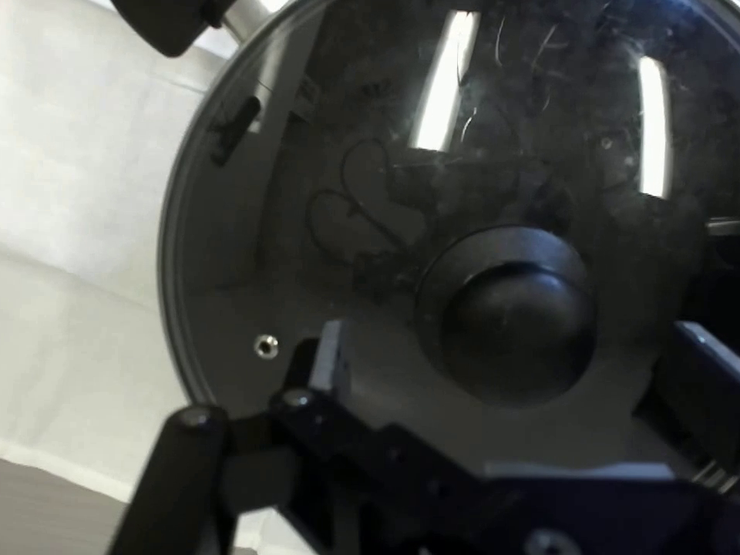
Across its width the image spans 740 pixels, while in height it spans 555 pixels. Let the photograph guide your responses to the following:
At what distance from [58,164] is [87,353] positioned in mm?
113

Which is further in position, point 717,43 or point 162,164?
point 162,164

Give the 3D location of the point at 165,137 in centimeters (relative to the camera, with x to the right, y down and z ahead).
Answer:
(-11.4, -7.8, 32.2)

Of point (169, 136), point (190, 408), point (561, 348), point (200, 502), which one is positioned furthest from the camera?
point (169, 136)

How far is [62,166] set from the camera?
1.086ft

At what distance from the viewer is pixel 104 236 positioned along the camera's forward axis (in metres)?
0.338

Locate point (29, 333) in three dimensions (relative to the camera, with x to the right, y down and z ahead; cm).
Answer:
(-20.7, 3.4, 35.5)

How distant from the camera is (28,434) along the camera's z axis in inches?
14.55

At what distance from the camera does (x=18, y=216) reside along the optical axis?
34.0 cm

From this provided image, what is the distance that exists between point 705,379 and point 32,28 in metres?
0.357

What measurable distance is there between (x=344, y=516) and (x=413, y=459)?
0.69 inches

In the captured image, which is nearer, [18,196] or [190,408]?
[190,408]

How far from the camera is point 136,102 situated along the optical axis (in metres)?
0.319

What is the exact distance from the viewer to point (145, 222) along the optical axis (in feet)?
1.098

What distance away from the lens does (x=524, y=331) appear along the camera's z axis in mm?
157

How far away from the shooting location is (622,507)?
8.8 centimetres

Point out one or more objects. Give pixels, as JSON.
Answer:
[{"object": "round dark glass lid", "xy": [512, 196]}]

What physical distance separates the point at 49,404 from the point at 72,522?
0.277 feet
